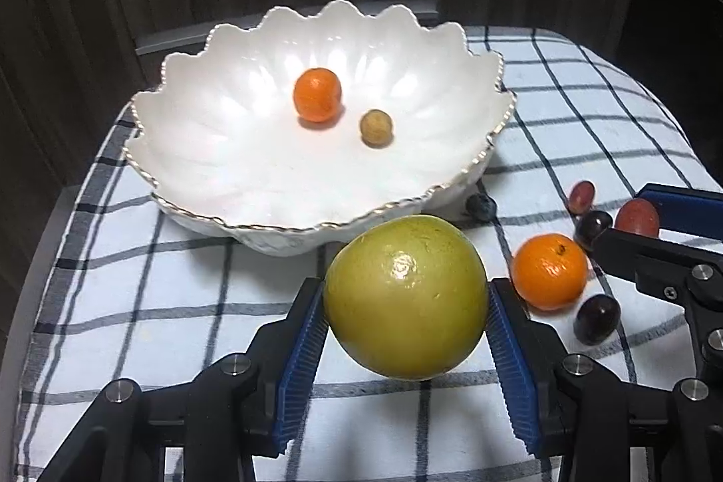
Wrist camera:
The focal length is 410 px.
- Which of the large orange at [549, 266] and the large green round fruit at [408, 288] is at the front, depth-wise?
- The large green round fruit.
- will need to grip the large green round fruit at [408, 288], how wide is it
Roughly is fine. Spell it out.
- Four centimetres.
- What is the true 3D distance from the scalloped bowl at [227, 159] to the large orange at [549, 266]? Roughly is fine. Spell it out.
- Twenty-five centimetres.
